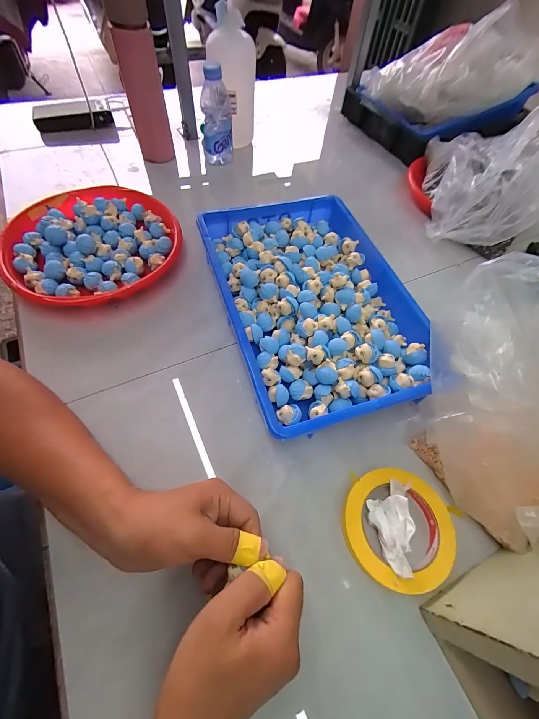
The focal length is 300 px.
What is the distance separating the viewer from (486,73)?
642 mm

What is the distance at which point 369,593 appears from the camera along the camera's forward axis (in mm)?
295

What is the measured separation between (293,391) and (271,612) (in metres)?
0.211

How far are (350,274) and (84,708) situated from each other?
0.544m

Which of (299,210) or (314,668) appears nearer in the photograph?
(314,668)

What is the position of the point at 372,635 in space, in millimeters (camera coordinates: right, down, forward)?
(94, 251, 275)

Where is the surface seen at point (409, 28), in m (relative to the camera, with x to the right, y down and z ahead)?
(0.782, -1.850, 1.692)

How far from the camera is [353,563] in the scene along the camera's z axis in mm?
311

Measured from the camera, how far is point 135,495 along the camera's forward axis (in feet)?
0.825

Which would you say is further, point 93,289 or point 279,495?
point 93,289

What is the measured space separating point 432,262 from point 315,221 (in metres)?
0.236

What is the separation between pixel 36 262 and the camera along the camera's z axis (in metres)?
0.445

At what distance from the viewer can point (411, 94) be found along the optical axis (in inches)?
25.63

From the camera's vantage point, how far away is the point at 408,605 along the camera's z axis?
0.943 ft

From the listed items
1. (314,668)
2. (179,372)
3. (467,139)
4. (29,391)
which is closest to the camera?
(314,668)

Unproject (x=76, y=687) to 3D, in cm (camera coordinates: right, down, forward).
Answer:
(-16.1, 27.3, 25.2)

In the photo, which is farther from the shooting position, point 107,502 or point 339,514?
point 339,514

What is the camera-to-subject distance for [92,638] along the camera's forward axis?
10.63 inches

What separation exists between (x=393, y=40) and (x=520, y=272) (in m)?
2.278

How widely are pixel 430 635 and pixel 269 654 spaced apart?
169mm

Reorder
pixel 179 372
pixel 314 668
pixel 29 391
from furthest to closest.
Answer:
pixel 179 372 → pixel 29 391 → pixel 314 668

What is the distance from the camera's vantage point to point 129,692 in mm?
256

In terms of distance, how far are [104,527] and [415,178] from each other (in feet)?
2.563
